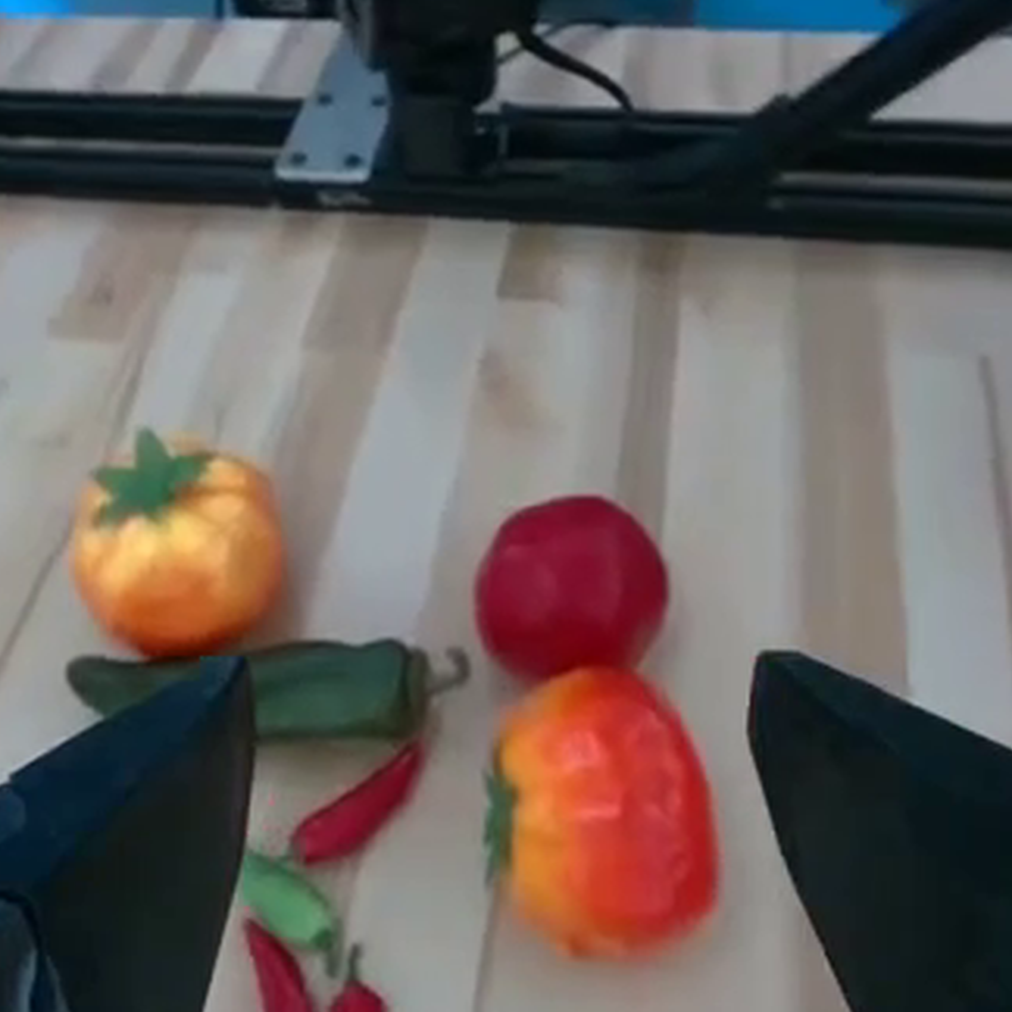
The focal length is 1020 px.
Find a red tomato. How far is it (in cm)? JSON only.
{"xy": [573, 585], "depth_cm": 33.0}
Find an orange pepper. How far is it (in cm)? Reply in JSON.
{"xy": [176, 545], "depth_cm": 34.5}
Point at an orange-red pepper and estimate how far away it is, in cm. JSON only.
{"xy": [604, 807], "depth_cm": 26.9}
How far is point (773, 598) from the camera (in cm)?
38.0
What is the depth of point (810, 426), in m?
0.43
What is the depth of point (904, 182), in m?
0.50
